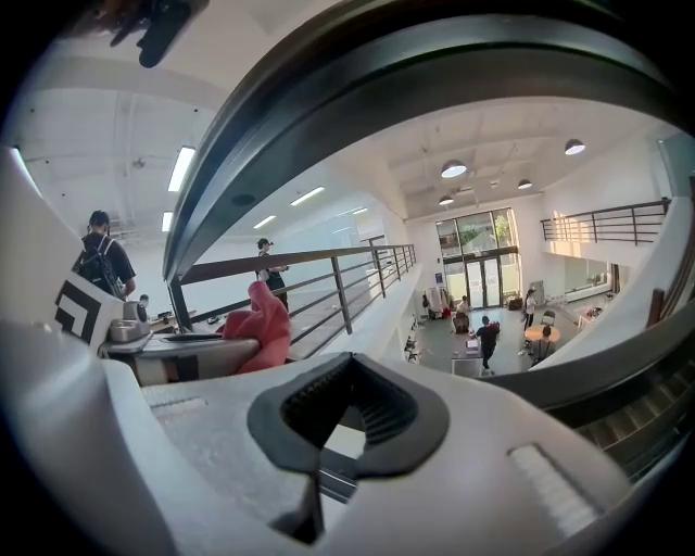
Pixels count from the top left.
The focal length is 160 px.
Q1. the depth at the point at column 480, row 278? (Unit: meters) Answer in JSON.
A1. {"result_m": 5.79}

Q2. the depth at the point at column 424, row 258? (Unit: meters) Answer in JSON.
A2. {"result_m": 6.52}

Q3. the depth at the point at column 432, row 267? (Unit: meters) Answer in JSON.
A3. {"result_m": 6.42}

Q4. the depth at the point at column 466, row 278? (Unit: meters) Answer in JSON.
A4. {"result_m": 6.03}

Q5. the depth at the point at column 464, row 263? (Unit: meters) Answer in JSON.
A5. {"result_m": 6.00}

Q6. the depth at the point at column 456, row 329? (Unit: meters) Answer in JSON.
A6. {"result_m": 4.14}

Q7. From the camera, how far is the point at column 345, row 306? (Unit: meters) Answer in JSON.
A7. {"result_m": 1.52}

